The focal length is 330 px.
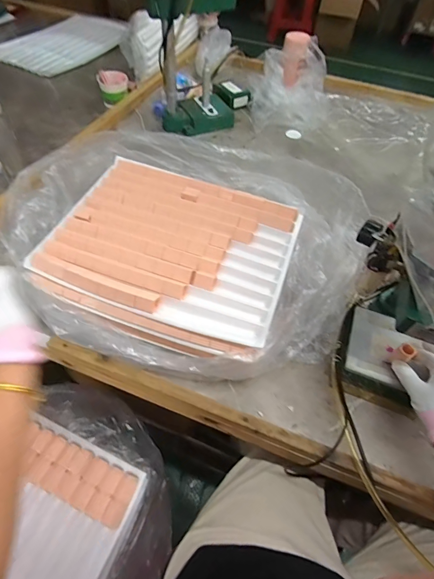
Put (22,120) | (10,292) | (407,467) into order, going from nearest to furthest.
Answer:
(10,292) → (407,467) → (22,120)

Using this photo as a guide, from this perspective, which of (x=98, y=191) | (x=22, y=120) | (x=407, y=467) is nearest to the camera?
(x=407, y=467)

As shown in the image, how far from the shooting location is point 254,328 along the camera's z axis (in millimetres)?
471

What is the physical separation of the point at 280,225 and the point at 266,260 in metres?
0.08

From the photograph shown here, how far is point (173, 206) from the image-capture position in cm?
59.5

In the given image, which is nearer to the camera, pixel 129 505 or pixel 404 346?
pixel 404 346

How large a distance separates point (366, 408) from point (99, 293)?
1.455 ft

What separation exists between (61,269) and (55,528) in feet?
1.32

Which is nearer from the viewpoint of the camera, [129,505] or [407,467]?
[407,467]

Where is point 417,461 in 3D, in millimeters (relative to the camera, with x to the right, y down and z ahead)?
(288, 247, 473)

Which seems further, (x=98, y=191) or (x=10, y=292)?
(x=98, y=191)

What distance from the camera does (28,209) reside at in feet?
1.77

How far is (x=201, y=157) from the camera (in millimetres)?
733

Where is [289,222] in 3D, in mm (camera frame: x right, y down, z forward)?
(131, -122, 597)

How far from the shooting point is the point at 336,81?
105.8 centimetres

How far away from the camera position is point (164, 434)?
0.94 meters

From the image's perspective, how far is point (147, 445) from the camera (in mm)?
663

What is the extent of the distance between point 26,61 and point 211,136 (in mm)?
695

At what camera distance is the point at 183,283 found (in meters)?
0.50

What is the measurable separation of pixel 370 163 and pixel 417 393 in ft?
2.20

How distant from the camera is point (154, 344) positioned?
51.2 centimetres

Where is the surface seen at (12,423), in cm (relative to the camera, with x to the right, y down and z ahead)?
(-19.8, 12.9, 31.9)

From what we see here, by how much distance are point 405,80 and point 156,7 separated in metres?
2.21
